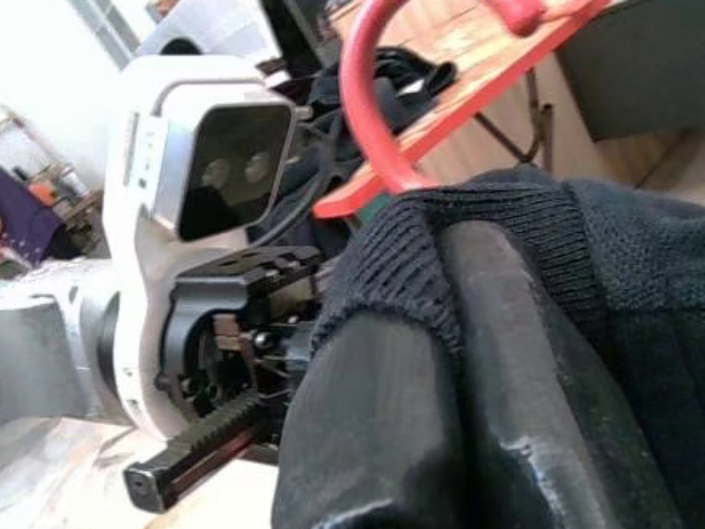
Q1. I want the depth gap: how far behind the spot at (325, 523) is the spot at (616, 259)?
A1. 26 millimetres

Q2. Of the two, the ribbed hem at (432, 254) and the spot at (237, 163), which one is farther back?
A2. the spot at (237, 163)

Q3. Is the spot at (489, 331) at a shallower depth than the spot at (262, 318)? (Y/N)
A3. Y

